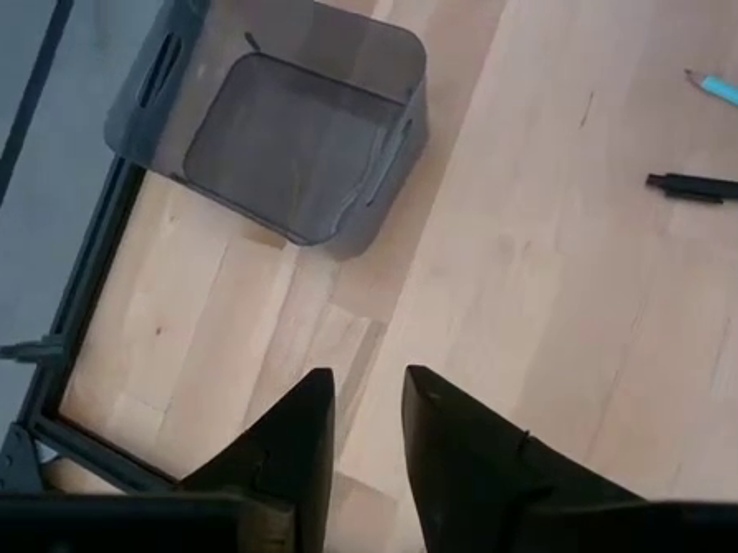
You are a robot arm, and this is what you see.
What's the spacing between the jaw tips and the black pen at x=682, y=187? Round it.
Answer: That's about 30 cm.
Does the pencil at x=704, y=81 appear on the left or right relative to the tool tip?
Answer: Should be right.
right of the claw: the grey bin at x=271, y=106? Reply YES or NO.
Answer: NO
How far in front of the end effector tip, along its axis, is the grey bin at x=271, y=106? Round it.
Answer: Close to 35 cm.
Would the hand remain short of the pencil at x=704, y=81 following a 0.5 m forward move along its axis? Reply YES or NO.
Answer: NO
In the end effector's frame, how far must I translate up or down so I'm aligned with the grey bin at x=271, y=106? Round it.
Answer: Move the gripper 6 cm up.
